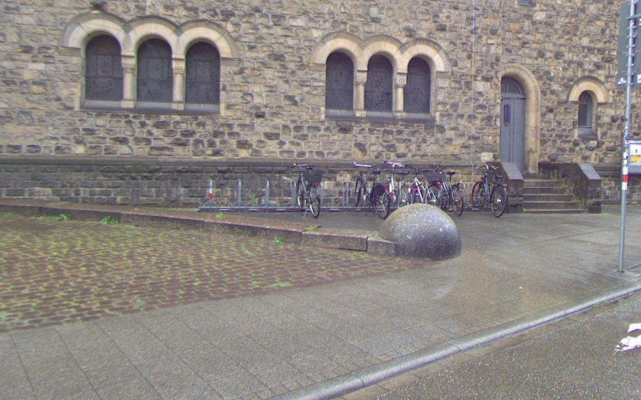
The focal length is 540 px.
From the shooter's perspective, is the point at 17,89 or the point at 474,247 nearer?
the point at 474,247

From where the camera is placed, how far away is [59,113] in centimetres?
1200

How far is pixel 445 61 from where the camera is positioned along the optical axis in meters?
13.4

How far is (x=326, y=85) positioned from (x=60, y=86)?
5799mm

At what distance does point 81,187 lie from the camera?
12.1 metres

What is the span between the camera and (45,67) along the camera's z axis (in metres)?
11.9

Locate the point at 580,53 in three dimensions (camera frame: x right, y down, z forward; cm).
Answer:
(771, -417, 1511)

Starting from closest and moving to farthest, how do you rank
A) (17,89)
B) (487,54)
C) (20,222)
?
(20,222) → (17,89) → (487,54)

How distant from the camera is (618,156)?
15.7 metres

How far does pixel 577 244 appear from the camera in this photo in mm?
8529

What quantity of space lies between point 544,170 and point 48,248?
41.4 feet

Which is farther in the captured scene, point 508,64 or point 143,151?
point 508,64

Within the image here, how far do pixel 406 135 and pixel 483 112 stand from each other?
7.20 ft

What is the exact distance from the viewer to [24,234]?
8231 millimetres

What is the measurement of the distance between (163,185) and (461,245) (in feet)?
23.5

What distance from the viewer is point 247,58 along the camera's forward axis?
12596mm

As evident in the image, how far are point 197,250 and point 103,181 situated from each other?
18.1ft

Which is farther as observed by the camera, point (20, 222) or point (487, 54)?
point (487, 54)

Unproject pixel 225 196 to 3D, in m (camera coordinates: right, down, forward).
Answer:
(-2.12, -0.09, 12.59)

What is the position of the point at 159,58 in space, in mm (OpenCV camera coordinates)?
(-3643, -3113, 12615)

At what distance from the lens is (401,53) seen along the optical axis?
13.2 m

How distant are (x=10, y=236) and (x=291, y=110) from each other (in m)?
6.52

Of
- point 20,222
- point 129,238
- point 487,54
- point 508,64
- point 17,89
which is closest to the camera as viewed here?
point 129,238
